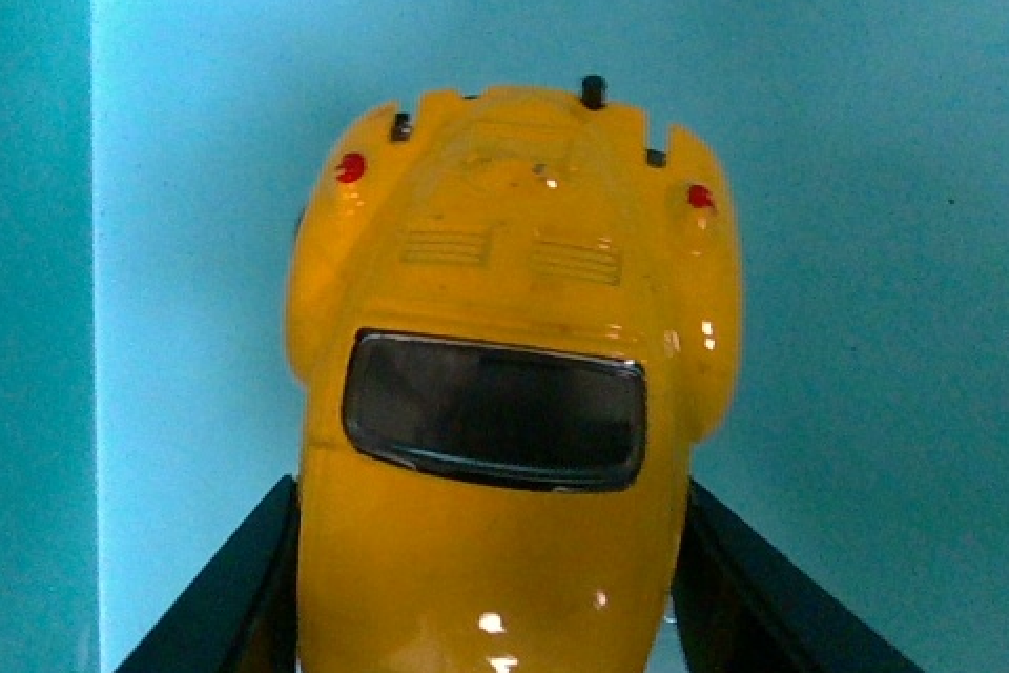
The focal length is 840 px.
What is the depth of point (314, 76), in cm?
16.3
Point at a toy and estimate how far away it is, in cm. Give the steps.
Location: (513, 287)
Opposite edges: (303, 435), (705, 435)
Apparent size = 705 - 303 = 402 px
True size ≈ 3.9 cm
Distance = focal length · true size / apparent size = 840 · 3.9 / 402 = 8.1 cm
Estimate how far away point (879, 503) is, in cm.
13.1
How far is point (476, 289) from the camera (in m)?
0.075
